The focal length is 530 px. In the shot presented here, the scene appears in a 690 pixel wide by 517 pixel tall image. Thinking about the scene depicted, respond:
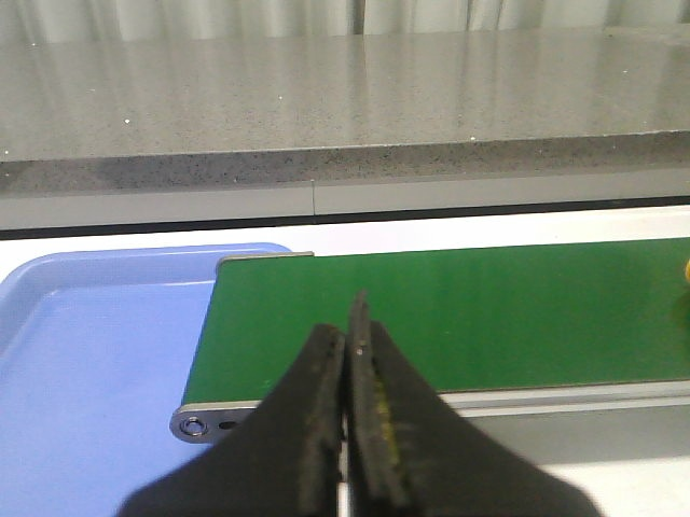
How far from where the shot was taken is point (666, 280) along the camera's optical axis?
39.3 centimetres

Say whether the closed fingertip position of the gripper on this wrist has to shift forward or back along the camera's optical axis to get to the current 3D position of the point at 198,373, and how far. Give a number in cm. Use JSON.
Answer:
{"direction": "forward", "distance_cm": 20.5}

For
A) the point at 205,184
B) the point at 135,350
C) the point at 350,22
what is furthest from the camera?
the point at 350,22

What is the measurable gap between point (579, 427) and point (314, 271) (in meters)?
0.217

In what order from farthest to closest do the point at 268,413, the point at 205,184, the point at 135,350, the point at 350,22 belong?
1. the point at 350,22
2. the point at 205,184
3. the point at 135,350
4. the point at 268,413

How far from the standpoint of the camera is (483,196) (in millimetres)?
606

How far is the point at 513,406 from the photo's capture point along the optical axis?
0.318 meters

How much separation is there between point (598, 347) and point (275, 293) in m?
0.218

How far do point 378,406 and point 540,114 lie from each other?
630mm

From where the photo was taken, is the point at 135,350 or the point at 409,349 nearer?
the point at 409,349

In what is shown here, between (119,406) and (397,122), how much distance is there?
416 millimetres

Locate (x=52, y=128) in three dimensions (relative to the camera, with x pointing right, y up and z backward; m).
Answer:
(-0.334, 0.123, -0.612)

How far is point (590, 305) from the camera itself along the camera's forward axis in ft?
1.216

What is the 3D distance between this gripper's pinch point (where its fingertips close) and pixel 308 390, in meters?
0.035

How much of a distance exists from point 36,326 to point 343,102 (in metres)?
0.425

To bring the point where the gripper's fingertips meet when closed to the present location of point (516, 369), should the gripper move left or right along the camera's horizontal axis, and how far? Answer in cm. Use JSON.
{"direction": "right", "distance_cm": 10.4}

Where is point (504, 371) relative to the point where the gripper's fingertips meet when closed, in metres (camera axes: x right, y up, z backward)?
(0.096, -0.048, -0.206)

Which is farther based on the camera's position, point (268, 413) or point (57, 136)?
point (57, 136)

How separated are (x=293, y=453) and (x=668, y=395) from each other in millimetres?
335

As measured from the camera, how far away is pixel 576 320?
0.357m

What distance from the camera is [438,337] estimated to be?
1.138ft

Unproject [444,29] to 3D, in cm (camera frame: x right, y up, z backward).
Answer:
(19.1, 40.1, -103.3)

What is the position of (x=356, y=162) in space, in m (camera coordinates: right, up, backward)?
(0.011, 0.081, -0.570)

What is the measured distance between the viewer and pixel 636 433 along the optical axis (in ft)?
1.204

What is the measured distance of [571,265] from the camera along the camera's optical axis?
0.410 meters

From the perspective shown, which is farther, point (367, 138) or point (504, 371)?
point (367, 138)

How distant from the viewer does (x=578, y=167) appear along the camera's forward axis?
1.930ft
